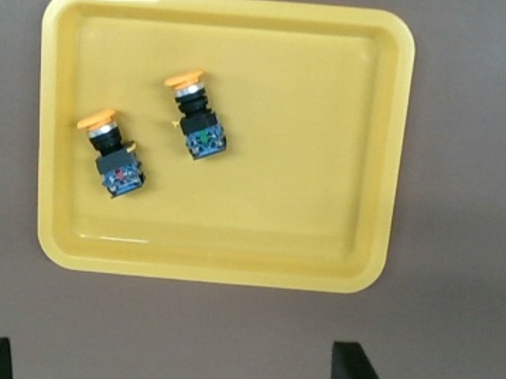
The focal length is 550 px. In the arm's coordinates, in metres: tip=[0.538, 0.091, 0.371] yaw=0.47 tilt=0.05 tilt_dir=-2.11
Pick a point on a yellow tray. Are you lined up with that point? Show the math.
Yellow tray: at (324, 170)
Spot straight below the gripper: (216, 161)
Gap right in the picture: about 0.105 m
Gap up in the picture: about -0.010 m
Picture right, in the arm's axes = (cos(yaw), sin(yaw)) = (cos(0.47), sin(0.47)) = (0.892, 0.453)
Picture up, in the arm's axes = (-sin(yaw), cos(yaw)) = (-0.453, 0.892)
Move = gap right * picture right + gap up * picture up = 0.105 * (0.892, 0.453) + (-0.010) * (-0.453, 0.892) = (0.098, 0.039) m
Goal = tip + move = (0.538, 0.091) + (0.098, 0.039) = (0.636, 0.130) m
Length of the move = sqrt(0.098^2 + 0.039^2) = 0.105 m
Lined up (within 0.02 m)? 0.105 >= 0.02, so no
